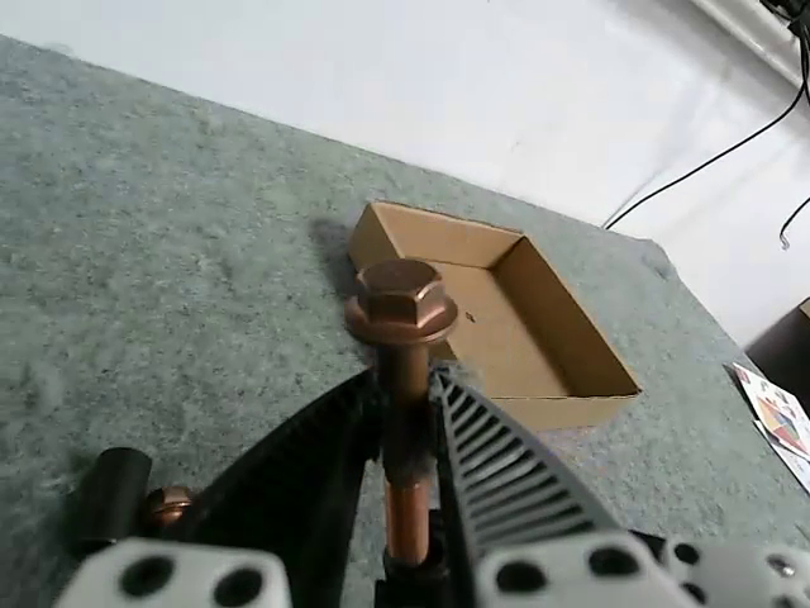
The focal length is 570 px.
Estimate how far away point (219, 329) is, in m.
0.27
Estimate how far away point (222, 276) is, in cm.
29.7
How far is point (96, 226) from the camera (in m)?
0.28
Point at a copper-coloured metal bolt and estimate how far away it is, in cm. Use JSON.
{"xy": [400, 310], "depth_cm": 10.3}
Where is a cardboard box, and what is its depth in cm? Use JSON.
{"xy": [538, 355], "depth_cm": 40.0}
